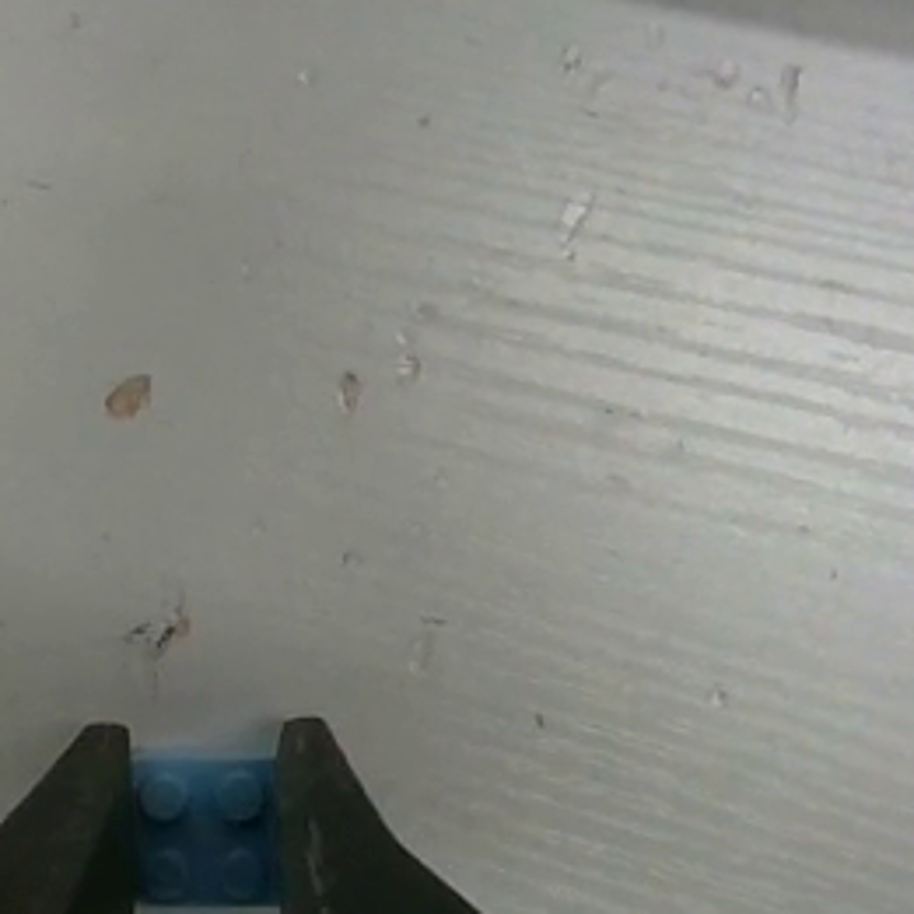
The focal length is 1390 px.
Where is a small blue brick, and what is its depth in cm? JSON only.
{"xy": [201, 807], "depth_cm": 13.8}
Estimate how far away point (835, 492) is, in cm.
14.5
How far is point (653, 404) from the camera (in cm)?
14.7
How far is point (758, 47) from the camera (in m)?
0.146
